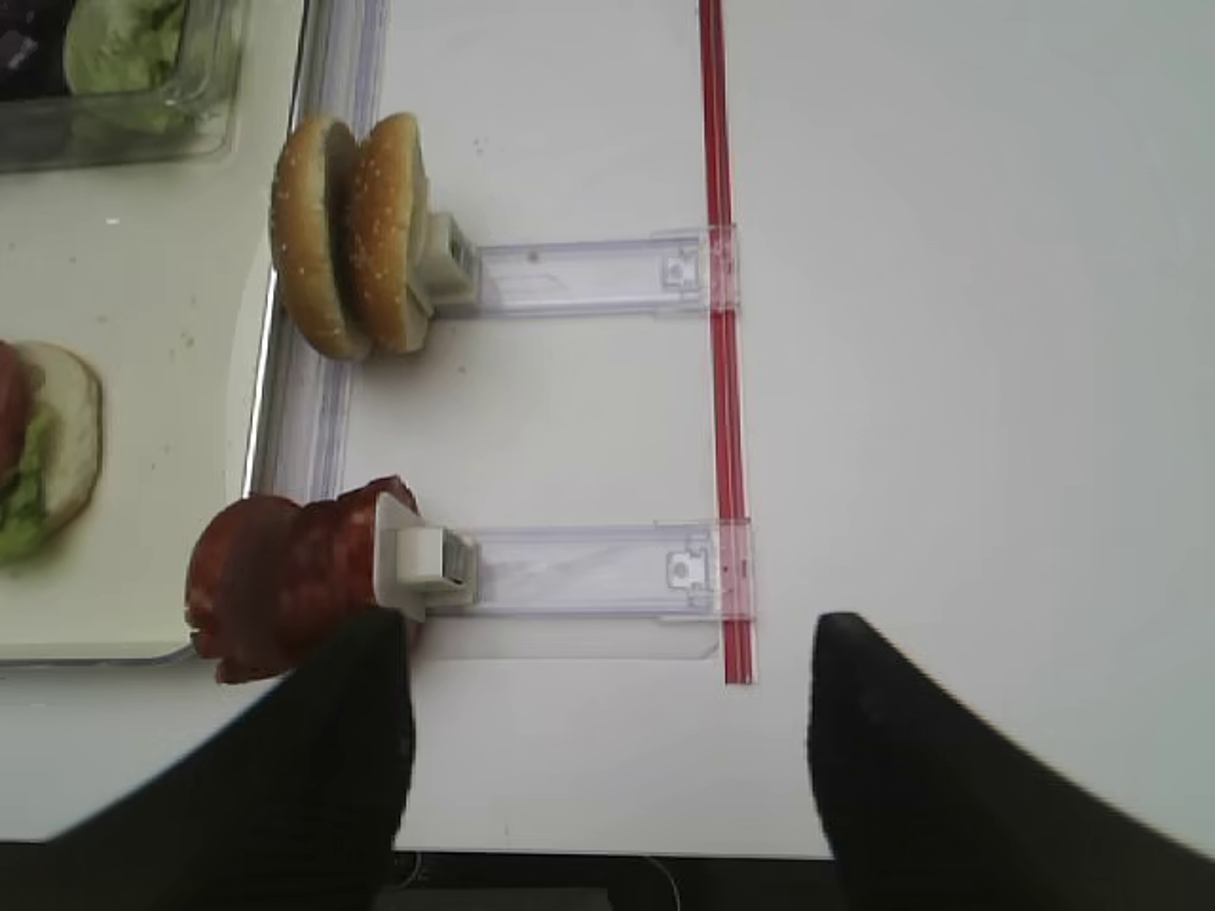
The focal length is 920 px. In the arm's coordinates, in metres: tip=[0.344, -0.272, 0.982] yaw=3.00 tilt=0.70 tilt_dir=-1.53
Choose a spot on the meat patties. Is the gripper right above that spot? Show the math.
Meat patties: pixel (287, 579)
Spot straight below the gripper: (702, 711)
Error right in the picture ~ -0.134 m
Error up in the picture ~ 0.041 m
Picture right, in the arm's axes = (cos(yaw), sin(yaw)) = (cos(3.00), sin(3.00)) = (-0.990, 0.141)
Picture up, in the arm's axes = (-sin(yaw), cos(yaw)) = (-0.141, -0.990)
Move = error right * picture right + error up * picture up = -0.134 * (-0.990, 0.141) + 0.041 * (-0.141, -0.990) = (0.127, -0.059) m
Goal = tip + move = (0.344, -0.272) + (0.127, -0.059) = (0.471, -0.331) m
Distance to move = sqrt(0.127**2 + (-0.059)**2) = 0.140 m
Lined up (within 0.02 m)? 0.140 >= 0.02, so no
